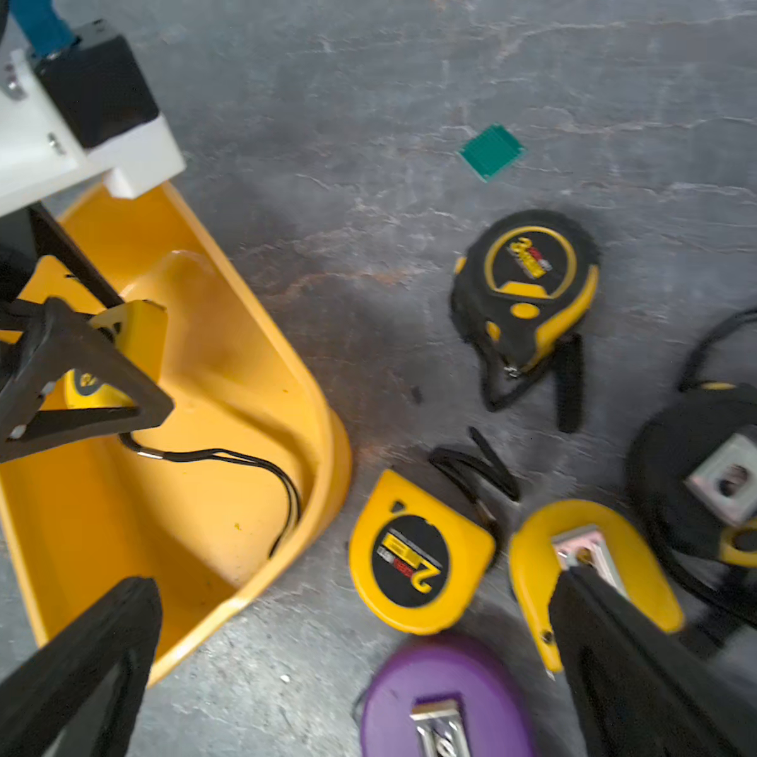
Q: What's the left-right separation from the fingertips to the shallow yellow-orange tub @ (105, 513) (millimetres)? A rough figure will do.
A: Left by 153 millimetres.
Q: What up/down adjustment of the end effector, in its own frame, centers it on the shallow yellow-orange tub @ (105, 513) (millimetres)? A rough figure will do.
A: Down by 101 millimetres.
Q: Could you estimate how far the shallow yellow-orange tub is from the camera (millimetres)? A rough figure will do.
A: 257 millimetres.
